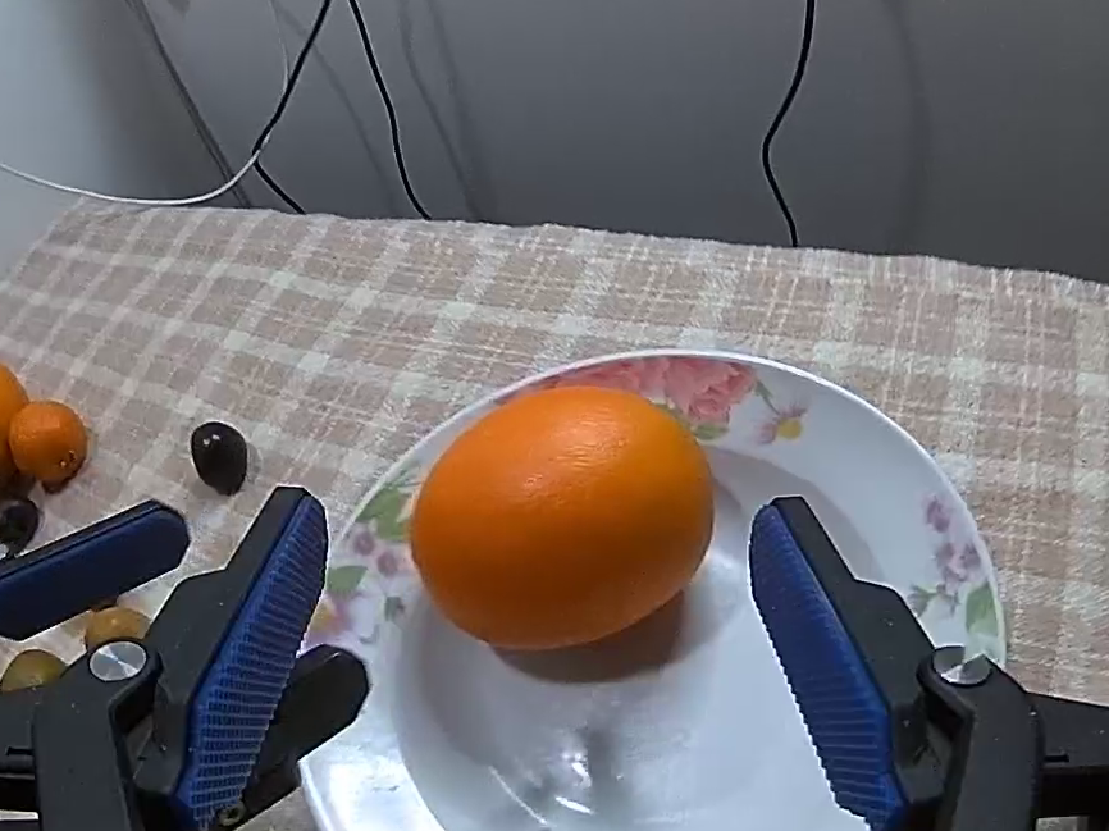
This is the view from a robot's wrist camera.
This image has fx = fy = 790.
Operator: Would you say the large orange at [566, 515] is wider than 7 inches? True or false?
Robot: False
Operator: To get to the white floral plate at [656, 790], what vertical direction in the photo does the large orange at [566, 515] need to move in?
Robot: Down
